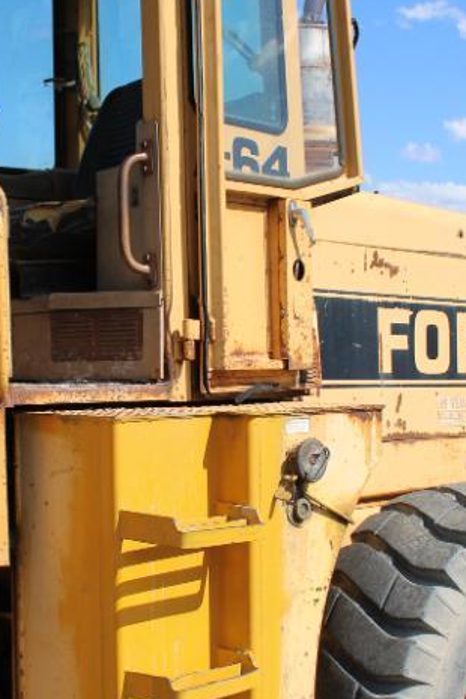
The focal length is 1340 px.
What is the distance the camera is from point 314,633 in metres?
3.62

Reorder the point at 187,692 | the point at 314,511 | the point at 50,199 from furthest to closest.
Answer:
the point at 50,199 → the point at 314,511 → the point at 187,692

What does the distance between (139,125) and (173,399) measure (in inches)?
27.8

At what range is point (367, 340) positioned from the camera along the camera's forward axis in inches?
163

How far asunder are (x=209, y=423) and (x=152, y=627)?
0.51 m

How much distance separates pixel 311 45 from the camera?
3.92m

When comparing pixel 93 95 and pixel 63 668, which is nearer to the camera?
pixel 63 668

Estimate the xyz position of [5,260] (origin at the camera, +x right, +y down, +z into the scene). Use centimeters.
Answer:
(-52, -20, 303)

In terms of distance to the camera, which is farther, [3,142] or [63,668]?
[3,142]

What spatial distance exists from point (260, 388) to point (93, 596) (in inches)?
32.9

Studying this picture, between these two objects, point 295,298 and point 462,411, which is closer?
point 295,298

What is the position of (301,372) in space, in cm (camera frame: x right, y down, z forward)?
(19, 6, 372)

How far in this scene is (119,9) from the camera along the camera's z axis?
4501 mm

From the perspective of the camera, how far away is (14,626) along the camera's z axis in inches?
124

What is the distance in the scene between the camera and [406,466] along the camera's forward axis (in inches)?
167

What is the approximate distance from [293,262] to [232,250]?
0.84ft

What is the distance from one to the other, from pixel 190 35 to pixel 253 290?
0.68m

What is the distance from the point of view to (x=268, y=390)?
3.64 m

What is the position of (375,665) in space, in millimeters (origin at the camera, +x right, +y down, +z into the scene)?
(375, 836, 3575)

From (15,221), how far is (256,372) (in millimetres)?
877

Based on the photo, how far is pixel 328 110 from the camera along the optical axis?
398 centimetres

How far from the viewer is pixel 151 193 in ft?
11.1

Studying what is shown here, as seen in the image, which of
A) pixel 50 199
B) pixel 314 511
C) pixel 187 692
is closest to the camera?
pixel 187 692
